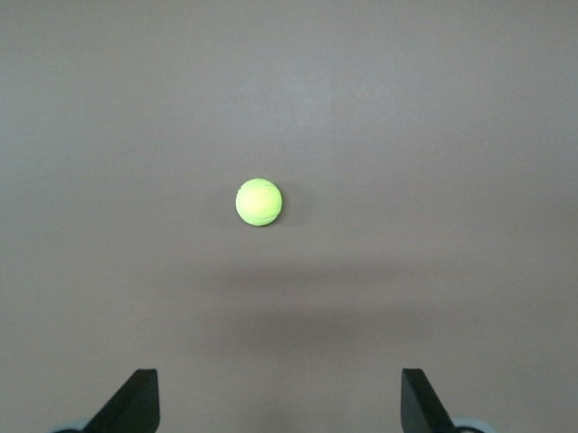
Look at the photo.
[INFO] distance camera to the spot at pixel 72,100: 62.8 centimeters
[INFO] range to the spot at pixel 169,349: 66.6 centimeters
[INFO] the spot at pixel 422,150 camera distance: 59.4 centimeters
[INFO] viewer distance to the spot at pixel 471,208: 59.8 centimeters
[INFO] the spot at pixel 461,403 camera range: 63.7 centimeters
[INFO] camera range to the spot at pixel 124,388: 13.9 centimeters
